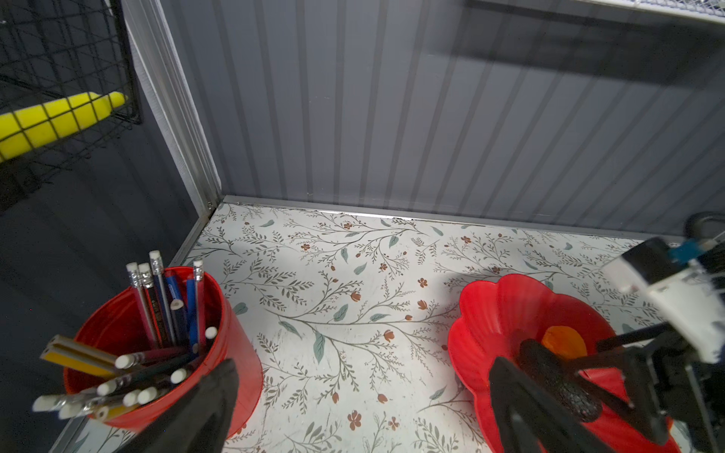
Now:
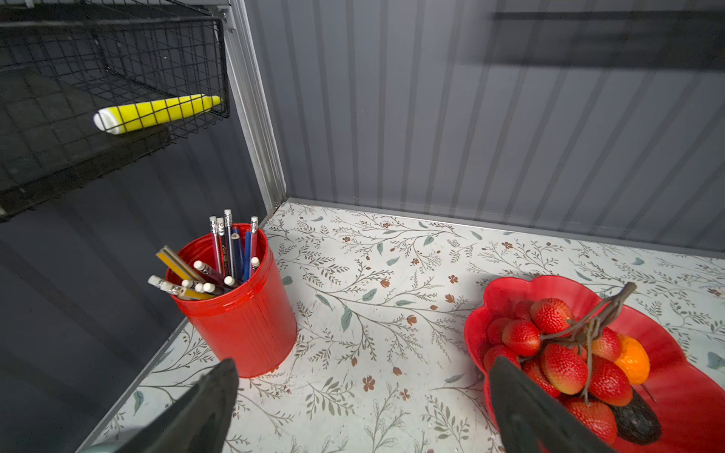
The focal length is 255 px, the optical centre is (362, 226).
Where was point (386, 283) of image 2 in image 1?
[357, 296]
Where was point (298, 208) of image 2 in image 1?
[241, 211]
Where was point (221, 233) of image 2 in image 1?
[148, 285]
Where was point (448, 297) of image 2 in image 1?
[420, 303]
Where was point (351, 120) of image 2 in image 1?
[302, 108]
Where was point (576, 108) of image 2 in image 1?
[530, 108]
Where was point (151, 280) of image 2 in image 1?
[38, 405]
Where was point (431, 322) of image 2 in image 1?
[408, 335]
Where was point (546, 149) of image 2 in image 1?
[501, 146]
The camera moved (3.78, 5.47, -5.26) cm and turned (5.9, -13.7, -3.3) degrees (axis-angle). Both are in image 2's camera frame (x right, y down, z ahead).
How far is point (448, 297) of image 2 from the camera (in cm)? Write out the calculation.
Same point in image 1: (420, 303)
Lens distortion: small
Corrected for the turn = (420, 303) rotated by (-5.9, 13.7, 3.3) degrees = (487, 347)
Disparity in y = 347 − 297 = 50 px
Pixels from centre = 347 − 226 = 121 px
Depth = (focal length × move down − pixels from centre × move ahead) / disparity = (255 × 5.47 − 121 × (-5.26)) / 50 = (1394.85 − (-636.46)) / 50 = 2031.31 / 50 = 40.6 cm
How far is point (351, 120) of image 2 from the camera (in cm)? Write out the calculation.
Same point in image 1: (302, 108)
Lens distortion: small, but non-square pixels can throw off triangulation
Depth ≈ 51.8 cm
